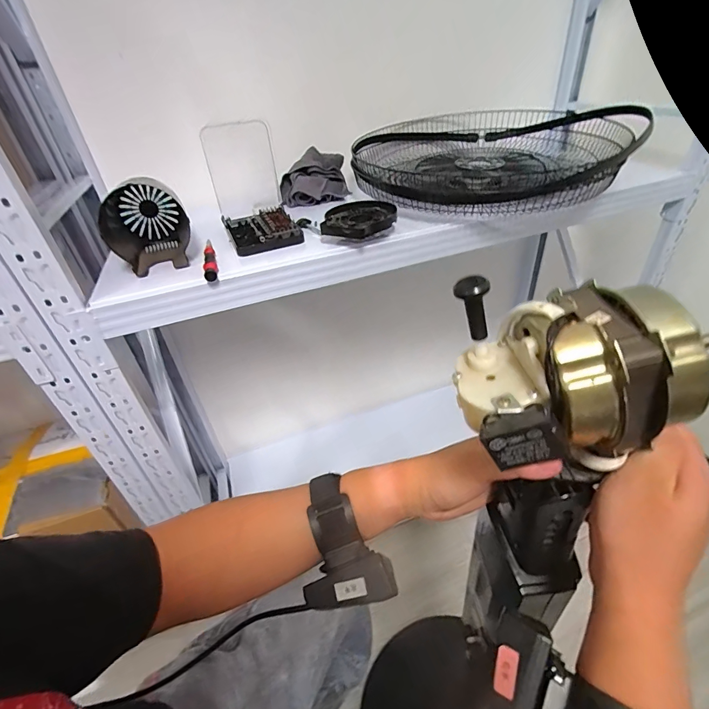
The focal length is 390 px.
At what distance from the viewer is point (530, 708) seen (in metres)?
0.220

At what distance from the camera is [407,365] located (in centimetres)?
142.8

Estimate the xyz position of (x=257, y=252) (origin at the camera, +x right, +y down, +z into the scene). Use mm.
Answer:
(-152, -159, 603)

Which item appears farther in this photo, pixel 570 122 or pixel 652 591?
pixel 570 122

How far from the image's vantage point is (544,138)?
0.905 meters

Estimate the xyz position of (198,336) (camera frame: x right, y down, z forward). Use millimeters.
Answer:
(-431, -48, 1063)

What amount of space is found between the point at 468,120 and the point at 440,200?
1.710ft

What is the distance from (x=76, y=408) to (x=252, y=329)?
0.578m

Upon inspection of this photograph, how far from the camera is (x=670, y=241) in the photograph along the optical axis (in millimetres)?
847

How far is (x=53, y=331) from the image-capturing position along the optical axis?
0.512 metres

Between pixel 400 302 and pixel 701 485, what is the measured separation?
1071 mm

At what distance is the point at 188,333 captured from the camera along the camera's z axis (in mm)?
1040

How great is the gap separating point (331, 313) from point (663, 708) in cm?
108.3

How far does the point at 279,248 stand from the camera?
0.613m

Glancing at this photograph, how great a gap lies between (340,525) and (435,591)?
88.6cm

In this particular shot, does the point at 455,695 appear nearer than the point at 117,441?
No

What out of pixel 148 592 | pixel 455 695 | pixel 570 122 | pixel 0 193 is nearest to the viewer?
pixel 148 592

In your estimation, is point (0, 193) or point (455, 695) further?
point (455, 695)

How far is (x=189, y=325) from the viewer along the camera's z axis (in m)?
1.015

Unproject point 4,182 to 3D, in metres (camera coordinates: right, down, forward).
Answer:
(-0.374, -0.184, 0.412)

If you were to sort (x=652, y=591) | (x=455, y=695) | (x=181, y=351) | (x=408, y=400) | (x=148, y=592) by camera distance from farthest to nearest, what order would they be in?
(x=408, y=400) > (x=181, y=351) > (x=455, y=695) > (x=148, y=592) > (x=652, y=591)

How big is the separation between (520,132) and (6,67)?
1.005 meters

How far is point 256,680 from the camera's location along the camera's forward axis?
1.533 ft
